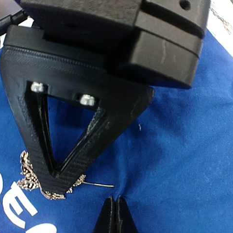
From the wrist camera, does the glittery gold-toned metal brooch at <29, 177> show up left or right of the gripper?
A) right
B) left
B
What is the depth gap between the gripper fingertips and the glittery gold-toned metal brooch at <29, 177>, along the approach direction only?
1.3 centimeters
